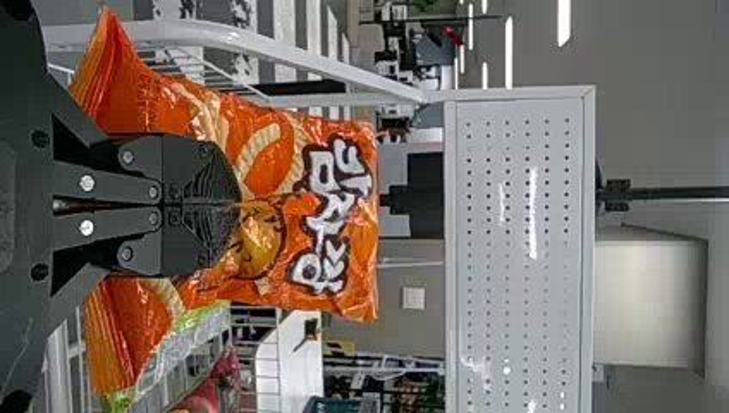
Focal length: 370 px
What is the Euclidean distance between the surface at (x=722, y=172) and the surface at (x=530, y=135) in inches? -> 81.2 inches.
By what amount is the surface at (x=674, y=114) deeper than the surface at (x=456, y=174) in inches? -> 64.6 inches.
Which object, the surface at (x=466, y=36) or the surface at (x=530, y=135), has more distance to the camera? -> The surface at (x=466, y=36).
